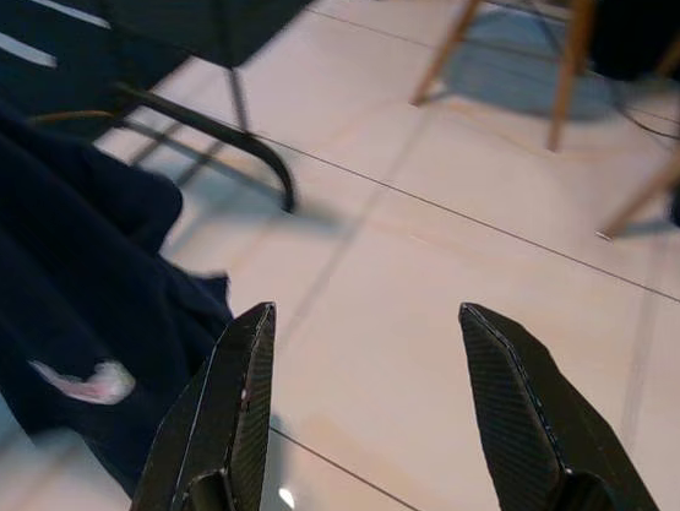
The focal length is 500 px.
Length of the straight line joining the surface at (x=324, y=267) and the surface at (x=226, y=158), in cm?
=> My estimate is 38 cm.
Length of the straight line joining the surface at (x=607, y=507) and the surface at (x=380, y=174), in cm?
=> My estimate is 104 cm.
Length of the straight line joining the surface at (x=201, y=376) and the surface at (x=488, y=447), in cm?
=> My estimate is 5 cm.
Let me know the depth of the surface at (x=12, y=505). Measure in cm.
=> Approximately 77 cm.
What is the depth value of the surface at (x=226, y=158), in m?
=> Roughly 1.13 m from the viewpoint.
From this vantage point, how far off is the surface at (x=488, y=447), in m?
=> That's 0.09 m.
